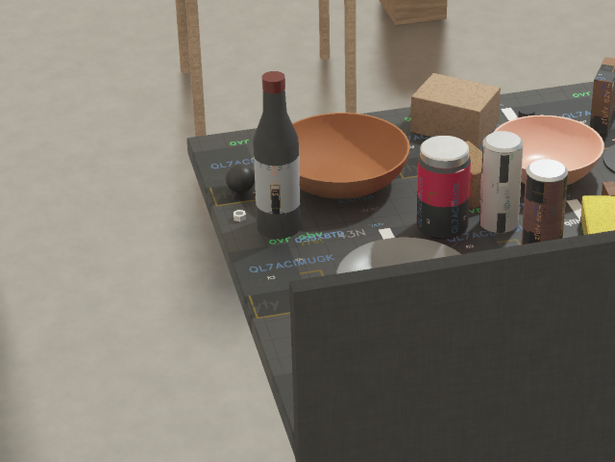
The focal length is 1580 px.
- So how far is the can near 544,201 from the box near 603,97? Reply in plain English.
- The can near 544,201 and the box near 603,97 are 0.37 m apart.
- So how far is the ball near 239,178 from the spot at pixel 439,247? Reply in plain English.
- The ball near 239,178 and the spot at pixel 439,247 are 0.31 m apart.
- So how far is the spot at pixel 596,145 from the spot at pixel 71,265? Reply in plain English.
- The spot at pixel 596,145 and the spot at pixel 71,265 are 1.57 m apart.
